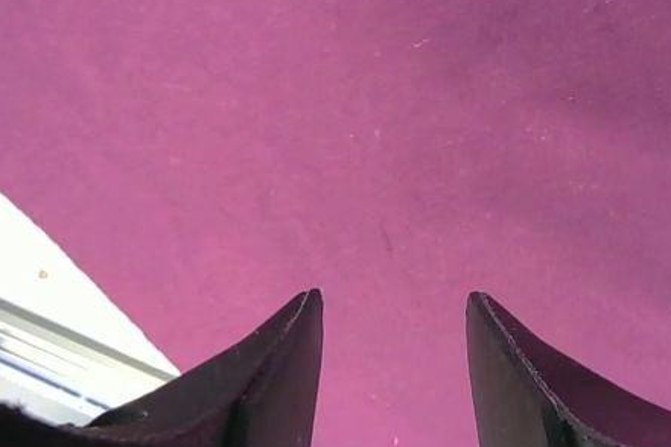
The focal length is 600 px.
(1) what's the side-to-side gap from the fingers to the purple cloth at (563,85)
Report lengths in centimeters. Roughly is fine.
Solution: Right 5 cm.
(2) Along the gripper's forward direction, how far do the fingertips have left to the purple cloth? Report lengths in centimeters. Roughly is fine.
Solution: Around 6 cm.
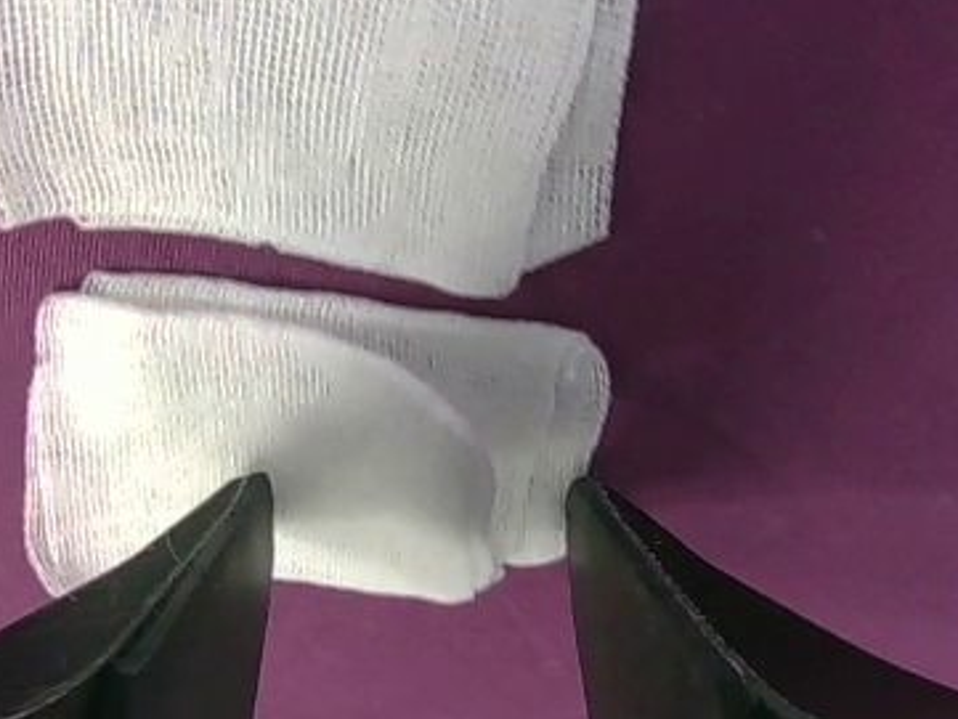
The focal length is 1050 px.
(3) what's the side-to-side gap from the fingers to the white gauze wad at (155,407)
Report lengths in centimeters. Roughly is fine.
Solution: Left 4 cm.
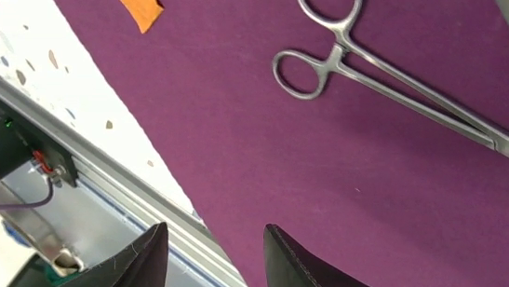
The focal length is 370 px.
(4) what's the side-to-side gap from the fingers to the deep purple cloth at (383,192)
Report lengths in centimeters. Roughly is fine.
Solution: Right 8 cm.
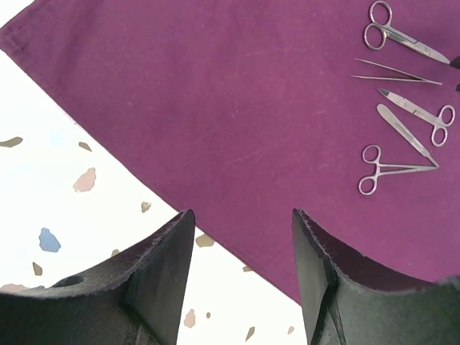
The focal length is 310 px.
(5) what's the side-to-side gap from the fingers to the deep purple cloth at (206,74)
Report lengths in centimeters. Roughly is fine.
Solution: Left 4 cm.
